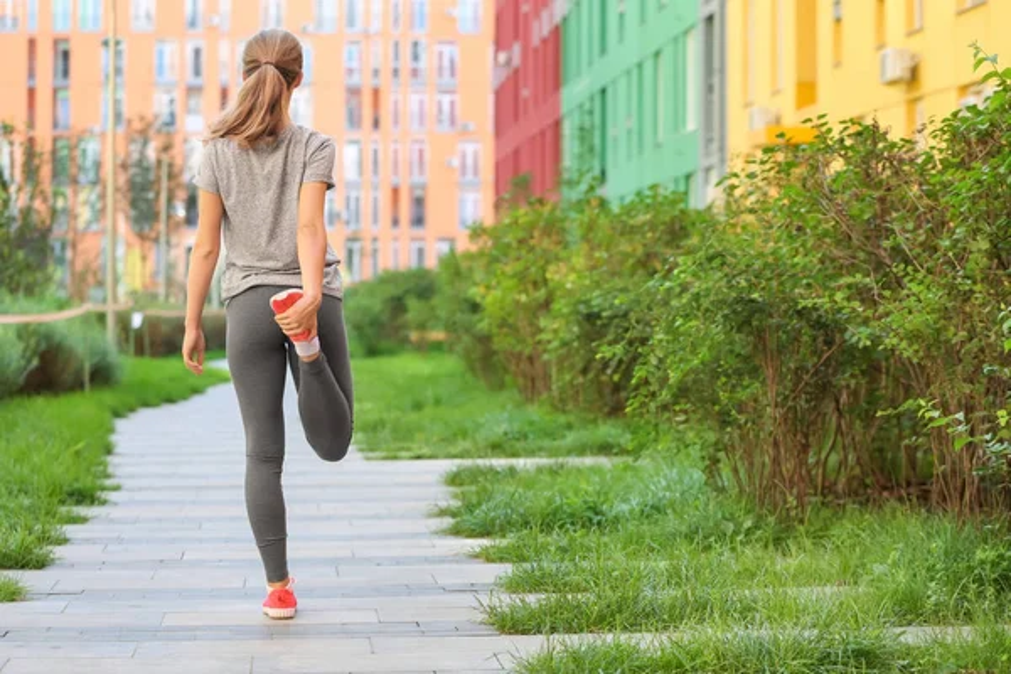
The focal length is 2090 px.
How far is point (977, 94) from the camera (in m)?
19.44
